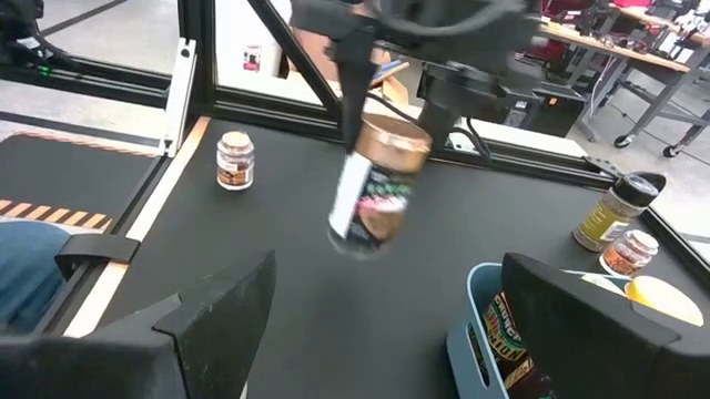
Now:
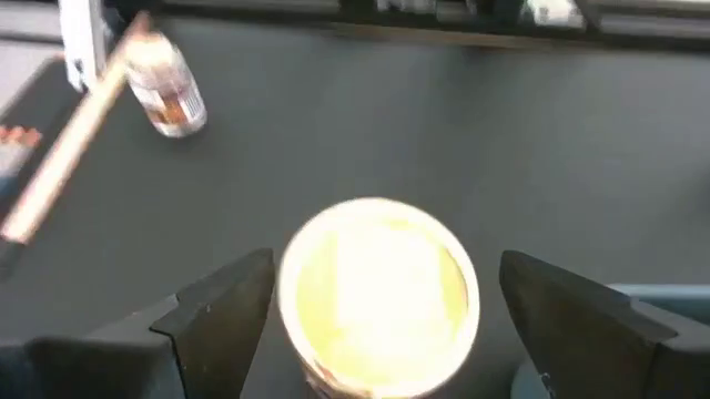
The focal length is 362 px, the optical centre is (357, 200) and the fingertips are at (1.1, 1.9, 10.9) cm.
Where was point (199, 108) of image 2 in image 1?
[251, 175]
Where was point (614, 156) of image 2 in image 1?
[502, 225]
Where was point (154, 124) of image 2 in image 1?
[219, 182]
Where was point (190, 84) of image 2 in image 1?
[252, 161]
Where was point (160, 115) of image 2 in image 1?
[230, 176]
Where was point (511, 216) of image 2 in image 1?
[444, 249]
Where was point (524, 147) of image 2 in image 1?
[450, 215]
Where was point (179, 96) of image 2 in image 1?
[247, 168]
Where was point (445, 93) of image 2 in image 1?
[401, 182]
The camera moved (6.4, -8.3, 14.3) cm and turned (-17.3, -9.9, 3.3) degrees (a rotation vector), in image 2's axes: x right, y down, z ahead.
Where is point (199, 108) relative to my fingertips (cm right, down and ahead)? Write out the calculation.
Same point in image 1: (251, 175)
Lens distortion: small
Without the rotation = (251, 175) rotated by (17.3, 9.9, -3.3) degrees = (307, 67)
Disparity in x = 307 - 199 = 108 px
Pixels from centre = 307 - 357 = -50 px
Depth = (focal length * move right - pixels from centre * move ahead) / disparity = (362 * 6.4 - (-50) * 14.3) / 108 = (2316.8 - (-715)) / 108 = 3031.8 / 108 = 28.1 cm
Right of the camera ~ -12.3 cm
Down from the camera ~ -7.3 cm
From the fingertips = (right, down, depth) - fingertips = (-12.3, -7.3, 28.1) - (1.1, 1.9, 10.9) = (-13.4, -9.2, 17.2) cm
Between the fingers? no
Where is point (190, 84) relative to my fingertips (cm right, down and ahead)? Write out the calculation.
Same point in image 1: (252, 161)
Lens distortion: small
Without the rotation = (252, 161) rotated by (17.3, 9.9, -3.3) degrees = (307, 51)
Disparity in x = 307 - 190 = 117 px
Pixels from centre = 307 - 357 = -50 px
Depth = (focal length * move right - pixels from centre * move ahead) / disparity = (362 * 6.4 - (-50) * 14.3) / 117 = (2316.8 - (-715)) / 117 = 3031.8 / 117 = 25.9 cm
Right of the camera = (x - centre x) * depth / focal length = (190 - 357) * 25.9 / 362 = -11.9 cm
Down from the camera = (y - centre y) * depth / focal length = (84 - 200) * 25.9 / 362 = -8.3 cm
From the fingertips = (right, down, depth) - fingertips = (-11.9, -8.3, 25.9) - (1.1, 1.9, 10.9) = (-13.0, -10.2, 15.0) cm
Between the fingers? no
